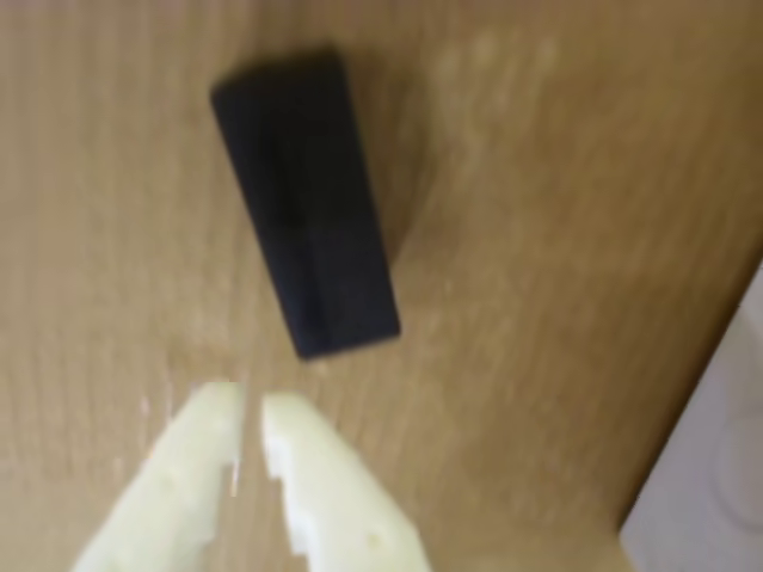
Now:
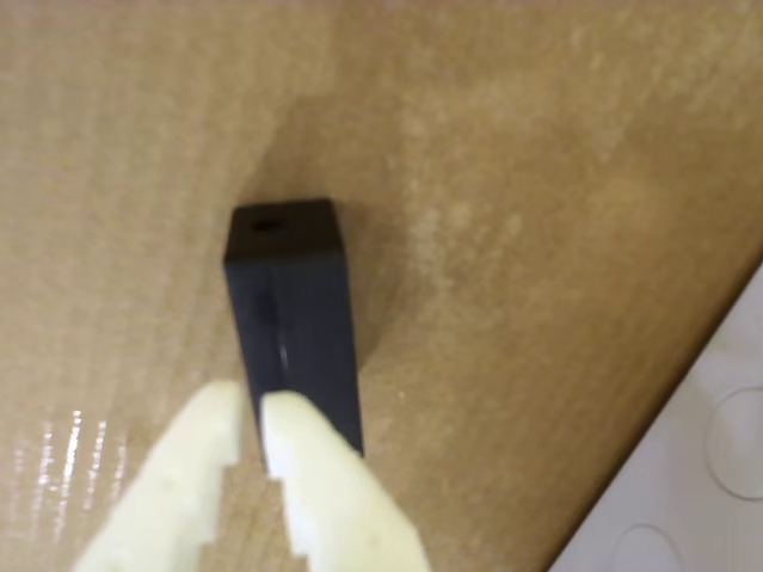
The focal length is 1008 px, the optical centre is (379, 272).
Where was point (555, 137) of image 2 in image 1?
out of view
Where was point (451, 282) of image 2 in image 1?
[484, 138]
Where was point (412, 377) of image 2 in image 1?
[461, 261]
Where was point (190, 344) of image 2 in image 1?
[214, 242]
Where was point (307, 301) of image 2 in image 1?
[299, 141]
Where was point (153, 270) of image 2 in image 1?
[163, 161]
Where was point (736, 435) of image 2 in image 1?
out of view
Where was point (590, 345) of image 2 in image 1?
[661, 201]
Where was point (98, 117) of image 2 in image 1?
out of view
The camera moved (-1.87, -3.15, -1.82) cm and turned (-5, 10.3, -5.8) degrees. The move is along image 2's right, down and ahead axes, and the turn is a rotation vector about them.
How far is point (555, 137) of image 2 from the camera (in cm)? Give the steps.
In image 1: out of view, so can't triangulate
Depth ≈ 14.5 cm
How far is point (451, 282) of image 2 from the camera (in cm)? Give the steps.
In image 1: (484, 138)
Lens distortion: small
Without the rotation = (484, 138) rotated by (5, -10.3, 5.8) degrees = (320, 50)
Shift in y = 50 - 282 = -232 px
Pixels from centre = 50 - 272 = -222 px
Depth = (focal length · move down - pixels from centre · move ahead) / shift = (1008 · (-3.15) - (-222) · (-1.82)) / (-232) = (-3175.2 - 404.04) / (-232) = -3579.24 / (-232) = 15.4 cm
